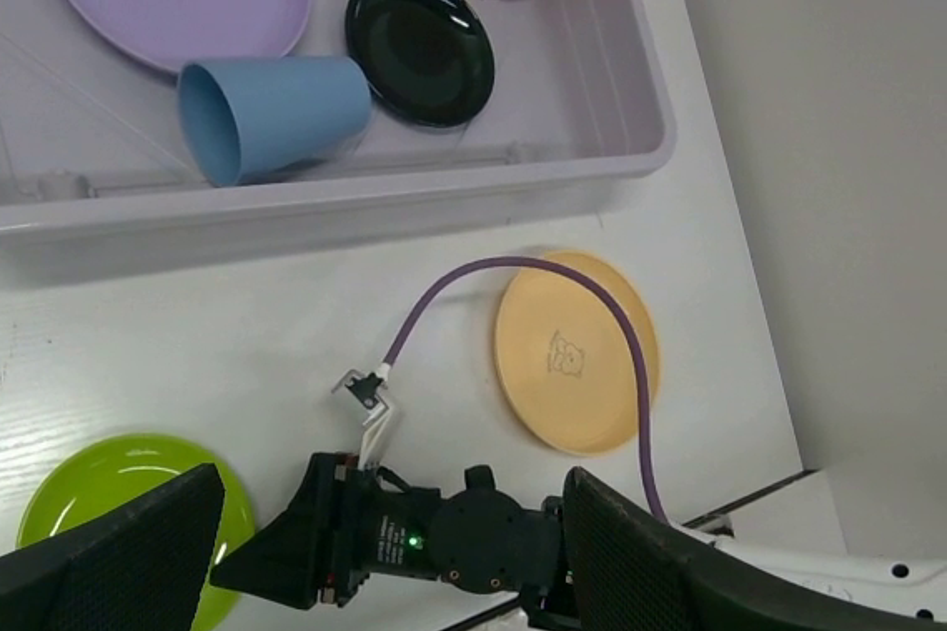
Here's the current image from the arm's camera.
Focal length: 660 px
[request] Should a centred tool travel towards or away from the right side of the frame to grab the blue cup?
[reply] Away from
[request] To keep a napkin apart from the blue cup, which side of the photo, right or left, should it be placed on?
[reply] Right
